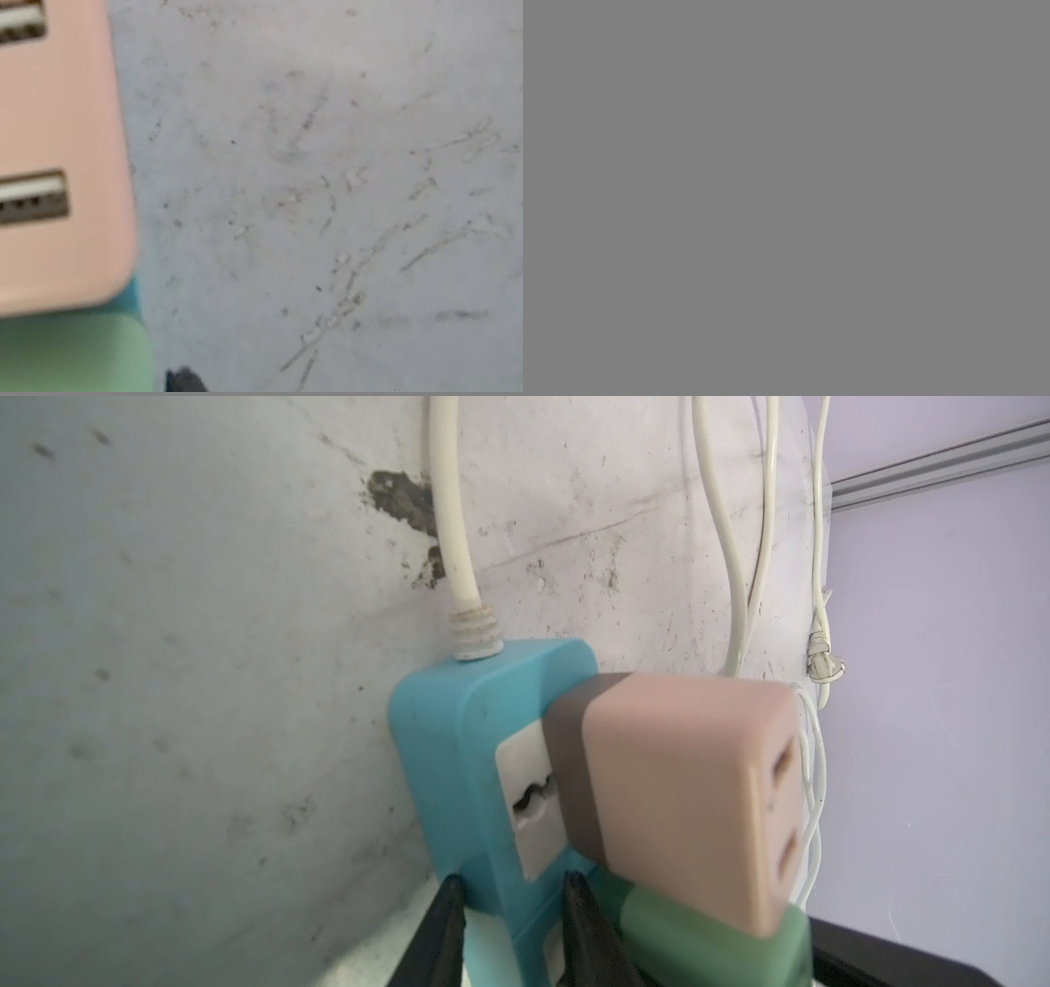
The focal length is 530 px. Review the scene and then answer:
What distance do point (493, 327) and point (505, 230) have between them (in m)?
0.021

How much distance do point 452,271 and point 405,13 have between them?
58mm

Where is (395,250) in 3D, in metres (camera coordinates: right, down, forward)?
(0.028, 0.010, 0.146)

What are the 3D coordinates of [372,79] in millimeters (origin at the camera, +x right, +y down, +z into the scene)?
(25, -27, 143)

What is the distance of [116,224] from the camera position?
0.054m

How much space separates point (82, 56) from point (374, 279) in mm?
106

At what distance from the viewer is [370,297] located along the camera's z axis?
145mm

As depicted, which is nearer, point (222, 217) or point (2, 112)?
point (2, 112)

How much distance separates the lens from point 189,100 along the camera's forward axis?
0.131 metres

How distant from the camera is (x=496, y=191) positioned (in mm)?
152

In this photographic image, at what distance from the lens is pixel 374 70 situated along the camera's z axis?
0.470ft

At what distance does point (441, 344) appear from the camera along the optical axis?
0.150m

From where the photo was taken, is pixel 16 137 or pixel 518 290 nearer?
pixel 16 137

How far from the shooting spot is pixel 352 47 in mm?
141

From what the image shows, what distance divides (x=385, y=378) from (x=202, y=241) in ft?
0.164

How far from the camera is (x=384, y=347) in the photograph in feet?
0.481

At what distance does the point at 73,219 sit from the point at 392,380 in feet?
0.361

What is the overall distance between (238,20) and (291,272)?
5.8 centimetres

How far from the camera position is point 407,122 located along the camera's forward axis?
0.478 feet

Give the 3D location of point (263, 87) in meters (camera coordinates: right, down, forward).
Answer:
(0.000, -0.025, 0.136)
